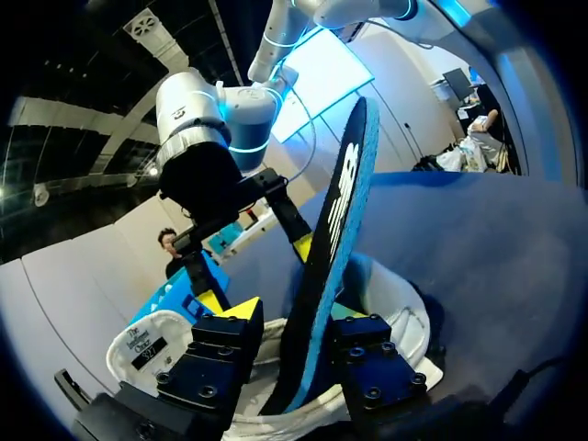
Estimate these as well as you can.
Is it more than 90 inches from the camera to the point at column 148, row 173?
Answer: yes
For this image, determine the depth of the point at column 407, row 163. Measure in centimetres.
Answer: approx. 199.6 centimetres
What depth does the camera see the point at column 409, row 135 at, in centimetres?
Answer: approx. 188.2 centimetres
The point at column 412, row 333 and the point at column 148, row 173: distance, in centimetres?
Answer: approx. 667.3 centimetres
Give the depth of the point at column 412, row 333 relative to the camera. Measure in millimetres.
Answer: approx. 83 millimetres
